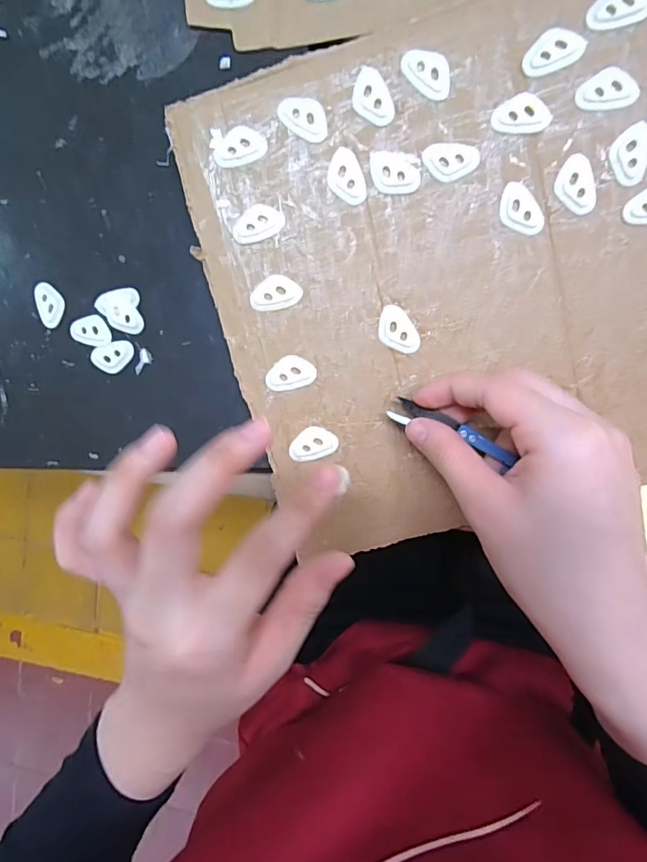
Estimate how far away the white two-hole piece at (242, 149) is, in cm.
23.6
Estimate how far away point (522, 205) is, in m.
0.230
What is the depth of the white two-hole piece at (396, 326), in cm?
24.9
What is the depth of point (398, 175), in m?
0.233
